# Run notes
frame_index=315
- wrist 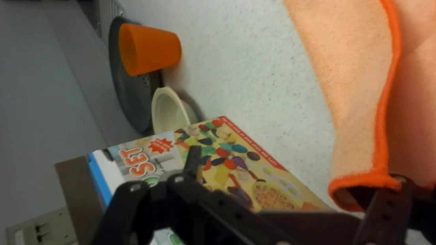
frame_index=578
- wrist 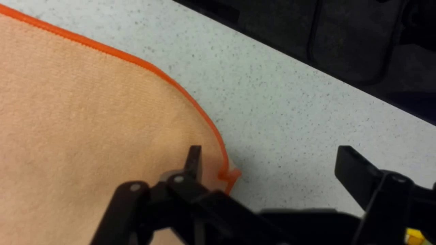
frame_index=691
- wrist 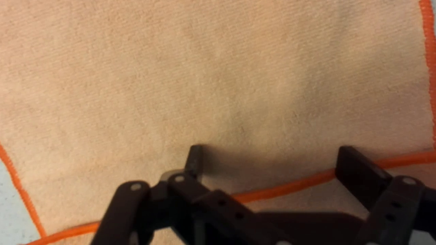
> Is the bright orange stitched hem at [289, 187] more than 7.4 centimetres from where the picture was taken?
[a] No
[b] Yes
[b] Yes
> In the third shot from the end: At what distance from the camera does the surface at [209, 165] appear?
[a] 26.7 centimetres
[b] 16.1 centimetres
[a] 26.7 centimetres
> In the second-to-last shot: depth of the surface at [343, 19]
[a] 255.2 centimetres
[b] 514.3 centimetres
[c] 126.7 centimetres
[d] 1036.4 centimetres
[c] 126.7 centimetres
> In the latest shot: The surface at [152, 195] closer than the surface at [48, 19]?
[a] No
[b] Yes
[b] Yes
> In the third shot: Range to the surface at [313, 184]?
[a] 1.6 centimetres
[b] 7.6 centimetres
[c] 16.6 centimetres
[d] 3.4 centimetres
[c] 16.6 centimetres
